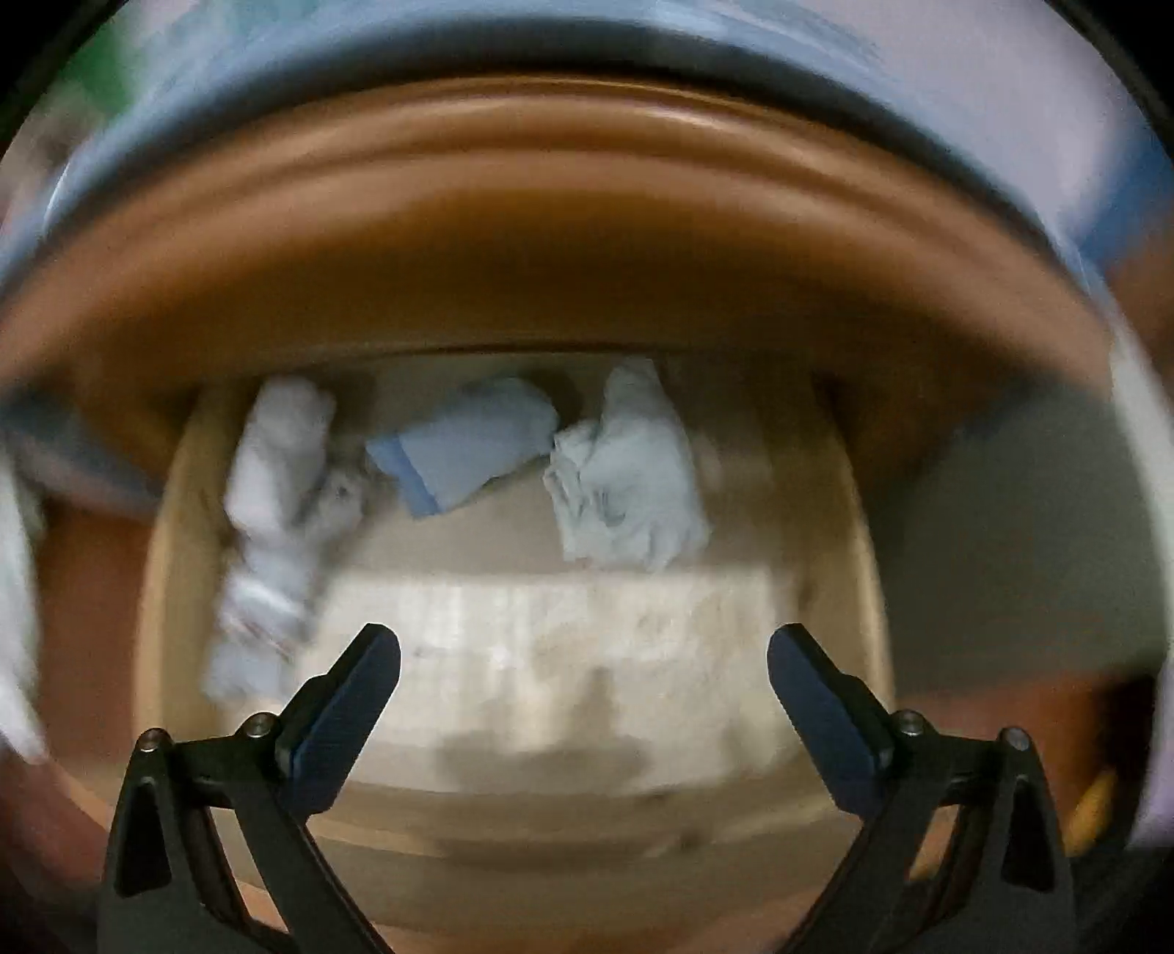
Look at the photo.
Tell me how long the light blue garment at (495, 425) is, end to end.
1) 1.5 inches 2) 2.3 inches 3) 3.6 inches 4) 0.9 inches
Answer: 3
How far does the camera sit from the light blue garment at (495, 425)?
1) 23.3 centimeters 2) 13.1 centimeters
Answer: 1
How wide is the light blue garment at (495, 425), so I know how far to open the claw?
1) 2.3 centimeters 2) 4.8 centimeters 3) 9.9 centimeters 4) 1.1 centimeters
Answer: 2
